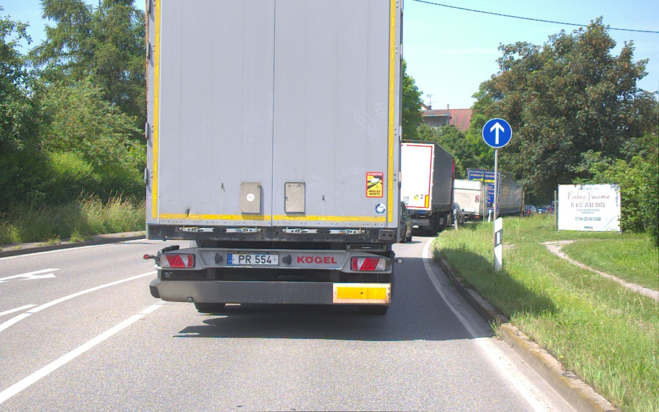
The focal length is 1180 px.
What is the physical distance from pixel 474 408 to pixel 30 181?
1004 inches

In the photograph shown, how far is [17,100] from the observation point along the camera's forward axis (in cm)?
3011

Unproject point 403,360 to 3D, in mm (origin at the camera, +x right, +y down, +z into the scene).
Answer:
(711, 1463, 10907)

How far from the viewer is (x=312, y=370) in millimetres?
9944

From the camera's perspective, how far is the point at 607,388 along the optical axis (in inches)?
313

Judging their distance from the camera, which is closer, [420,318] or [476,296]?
[420,318]

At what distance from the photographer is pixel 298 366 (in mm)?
10318

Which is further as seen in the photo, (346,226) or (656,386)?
(346,226)

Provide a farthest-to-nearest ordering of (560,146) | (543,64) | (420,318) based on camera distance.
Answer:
(543,64)
(560,146)
(420,318)

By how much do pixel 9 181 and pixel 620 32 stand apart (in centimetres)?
2877

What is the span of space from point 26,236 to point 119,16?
92.9 ft

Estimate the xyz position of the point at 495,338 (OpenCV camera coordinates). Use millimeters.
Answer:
(1772, 1421, 12368)

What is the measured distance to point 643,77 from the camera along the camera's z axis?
49353 millimetres

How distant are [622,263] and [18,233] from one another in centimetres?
1507

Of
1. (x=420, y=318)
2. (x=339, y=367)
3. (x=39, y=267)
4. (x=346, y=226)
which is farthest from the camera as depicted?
(x=39, y=267)

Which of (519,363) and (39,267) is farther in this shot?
(39,267)

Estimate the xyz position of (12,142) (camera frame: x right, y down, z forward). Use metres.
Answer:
(-8.15, -1.53, 30.41)

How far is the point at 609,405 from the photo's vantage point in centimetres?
775

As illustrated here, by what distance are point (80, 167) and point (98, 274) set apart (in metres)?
16.7

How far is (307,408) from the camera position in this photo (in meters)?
8.21

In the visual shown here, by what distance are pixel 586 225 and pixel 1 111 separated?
79.5 feet

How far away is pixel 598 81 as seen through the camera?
49.6m

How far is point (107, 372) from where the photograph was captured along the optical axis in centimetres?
978
